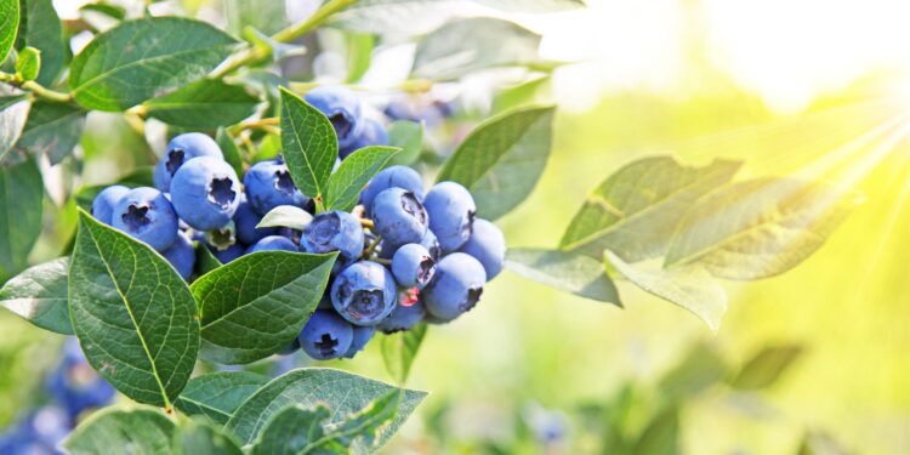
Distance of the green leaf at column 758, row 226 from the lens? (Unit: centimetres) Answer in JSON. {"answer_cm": 31.2}
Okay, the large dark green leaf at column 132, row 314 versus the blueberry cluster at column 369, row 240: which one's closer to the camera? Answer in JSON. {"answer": "large dark green leaf"}
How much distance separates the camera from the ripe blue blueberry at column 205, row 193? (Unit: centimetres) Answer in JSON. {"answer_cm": 26.8}
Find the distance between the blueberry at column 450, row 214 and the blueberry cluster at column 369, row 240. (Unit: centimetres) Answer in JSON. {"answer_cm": 1.9}
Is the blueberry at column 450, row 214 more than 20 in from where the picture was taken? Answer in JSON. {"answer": false}
